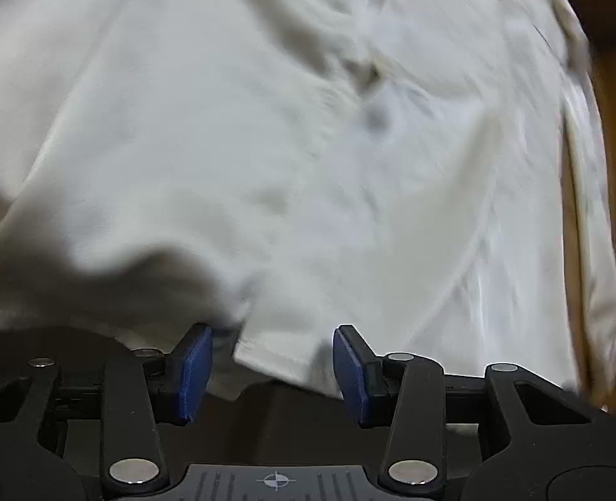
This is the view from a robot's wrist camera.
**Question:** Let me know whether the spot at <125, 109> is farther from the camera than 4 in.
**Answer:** Yes

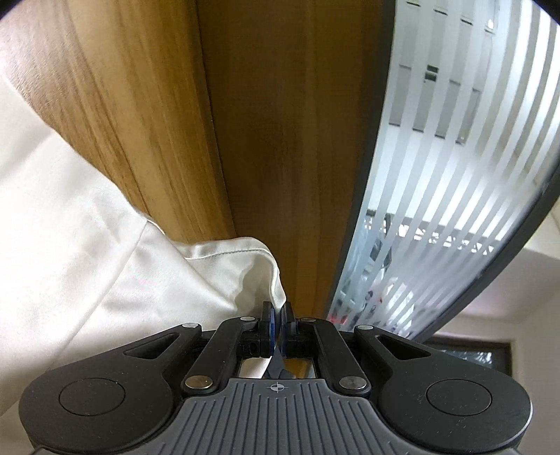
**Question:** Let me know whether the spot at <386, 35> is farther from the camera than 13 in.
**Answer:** No

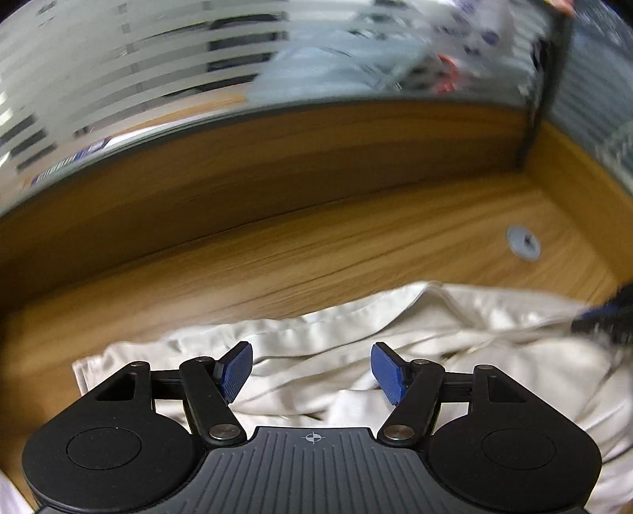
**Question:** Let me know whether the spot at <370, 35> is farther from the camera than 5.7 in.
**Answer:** Yes

